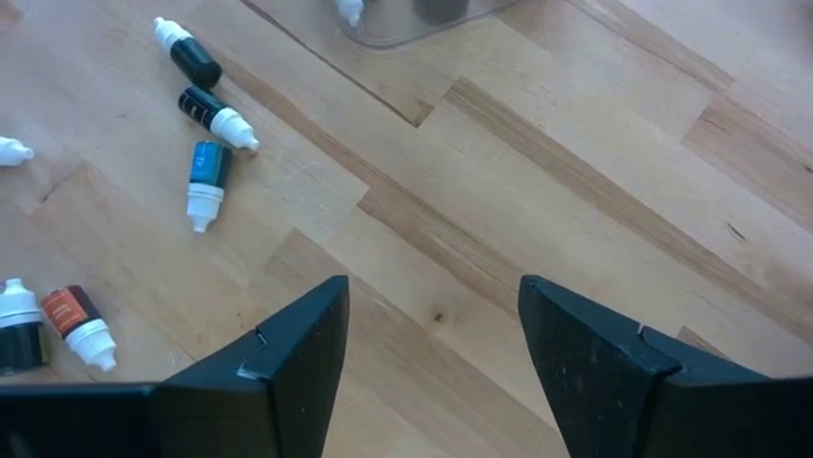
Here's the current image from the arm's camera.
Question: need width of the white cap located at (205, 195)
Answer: 1.5 cm

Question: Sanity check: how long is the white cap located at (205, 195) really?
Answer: 2.6 cm

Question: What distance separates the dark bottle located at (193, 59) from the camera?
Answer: 22.9 cm

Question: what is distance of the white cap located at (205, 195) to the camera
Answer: 21.8 cm

